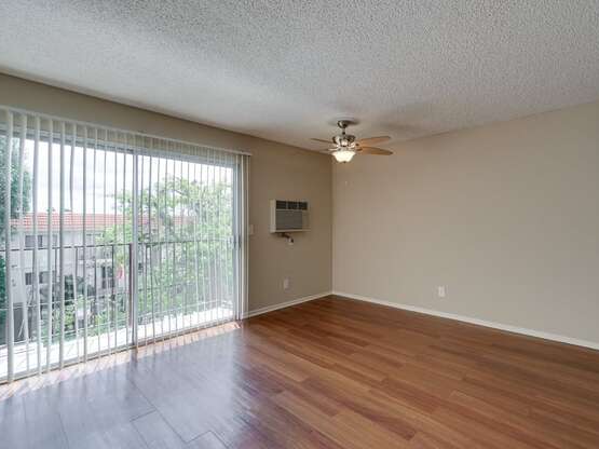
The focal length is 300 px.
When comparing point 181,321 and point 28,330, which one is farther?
point 181,321

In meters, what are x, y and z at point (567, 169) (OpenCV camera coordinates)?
(2.84, -0.58, 3.13)

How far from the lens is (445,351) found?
300cm

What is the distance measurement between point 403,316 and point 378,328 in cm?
63

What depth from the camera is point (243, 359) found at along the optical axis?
114 inches

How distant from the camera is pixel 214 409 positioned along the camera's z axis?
2.13 meters

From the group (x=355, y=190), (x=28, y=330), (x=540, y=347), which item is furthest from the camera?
(x=355, y=190)

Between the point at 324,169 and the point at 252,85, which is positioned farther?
the point at 324,169

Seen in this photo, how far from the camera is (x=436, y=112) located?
331 centimetres

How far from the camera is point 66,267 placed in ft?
9.00

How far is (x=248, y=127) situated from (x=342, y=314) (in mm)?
2809

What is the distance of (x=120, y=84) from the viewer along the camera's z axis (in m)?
2.72

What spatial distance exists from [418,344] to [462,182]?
212cm

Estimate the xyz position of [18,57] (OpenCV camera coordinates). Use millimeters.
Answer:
(-2060, -1227, 2304)

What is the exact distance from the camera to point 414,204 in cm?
432

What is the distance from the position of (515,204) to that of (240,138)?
3.50 metres

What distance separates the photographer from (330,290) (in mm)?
5411

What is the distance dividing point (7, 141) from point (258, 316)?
312 centimetres

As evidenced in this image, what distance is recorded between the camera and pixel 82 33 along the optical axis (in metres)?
2.01

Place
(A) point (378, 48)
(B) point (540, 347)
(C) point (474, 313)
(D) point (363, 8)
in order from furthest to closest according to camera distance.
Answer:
(C) point (474, 313), (B) point (540, 347), (A) point (378, 48), (D) point (363, 8)

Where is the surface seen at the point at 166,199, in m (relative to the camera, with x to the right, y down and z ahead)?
(-1.46, -0.28, 3.40)

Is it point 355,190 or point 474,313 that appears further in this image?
point 355,190

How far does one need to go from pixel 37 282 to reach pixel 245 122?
8.36 feet
